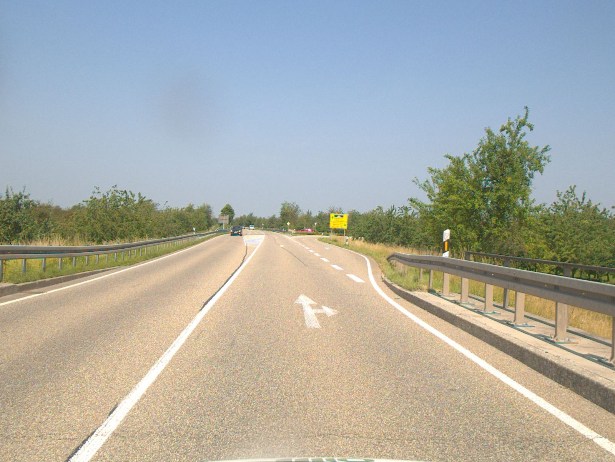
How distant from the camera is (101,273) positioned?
1876 cm

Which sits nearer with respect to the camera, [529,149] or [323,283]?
[323,283]

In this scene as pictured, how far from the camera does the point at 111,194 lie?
63.5 metres

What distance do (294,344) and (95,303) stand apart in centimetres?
518

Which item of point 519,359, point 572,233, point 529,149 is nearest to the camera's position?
point 519,359

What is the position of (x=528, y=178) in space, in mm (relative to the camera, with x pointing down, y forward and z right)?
(-1766, 22203, 7823)

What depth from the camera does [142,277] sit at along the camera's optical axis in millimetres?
17553

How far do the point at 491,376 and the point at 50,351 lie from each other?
4.96 meters

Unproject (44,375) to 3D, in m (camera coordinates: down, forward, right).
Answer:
(1.37, 6.12, -2.61)

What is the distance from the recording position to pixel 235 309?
36.1 ft

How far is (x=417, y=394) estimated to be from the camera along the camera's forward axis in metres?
5.86

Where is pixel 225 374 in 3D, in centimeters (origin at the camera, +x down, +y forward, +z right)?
(141, 639, -85)

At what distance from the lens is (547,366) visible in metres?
6.89

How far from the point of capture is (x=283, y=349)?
7673 millimetres

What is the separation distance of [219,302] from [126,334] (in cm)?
362

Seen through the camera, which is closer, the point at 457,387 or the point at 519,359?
the point at 457,387

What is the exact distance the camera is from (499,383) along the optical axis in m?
6.38

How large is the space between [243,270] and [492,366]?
1398cm

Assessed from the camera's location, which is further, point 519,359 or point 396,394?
point 519,359

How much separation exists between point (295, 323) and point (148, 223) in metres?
58.5

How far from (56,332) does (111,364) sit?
2189mm

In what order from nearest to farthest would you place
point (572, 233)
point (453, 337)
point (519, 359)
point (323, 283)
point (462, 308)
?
point (519, 359) < point (453, 337) < point (462, 308) < point (323, 283) < point (572, 233)

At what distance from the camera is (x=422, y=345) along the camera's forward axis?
819cm
